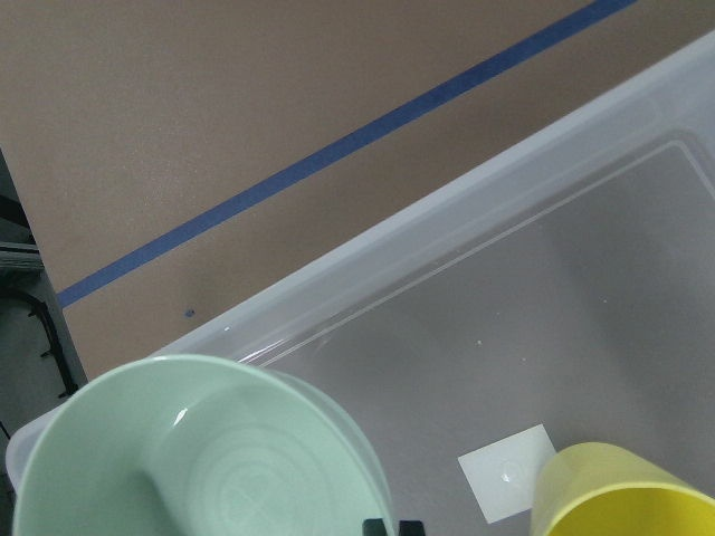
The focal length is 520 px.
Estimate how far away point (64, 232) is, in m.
0.32
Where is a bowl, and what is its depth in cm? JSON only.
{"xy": [189, 465], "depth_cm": 20.6}
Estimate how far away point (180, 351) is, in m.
0.18
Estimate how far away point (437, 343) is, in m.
0.27
